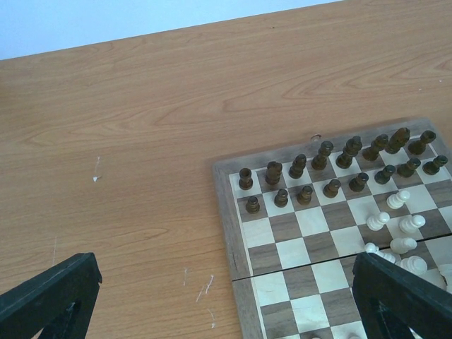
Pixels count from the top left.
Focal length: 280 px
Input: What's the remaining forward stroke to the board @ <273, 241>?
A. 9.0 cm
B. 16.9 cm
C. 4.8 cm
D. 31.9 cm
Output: B. 16.9 cm
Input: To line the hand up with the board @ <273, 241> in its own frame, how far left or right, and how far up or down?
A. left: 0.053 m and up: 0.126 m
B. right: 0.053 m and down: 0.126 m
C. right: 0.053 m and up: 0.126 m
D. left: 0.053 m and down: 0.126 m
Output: B. right: 0.053 m and down: 0.126 m
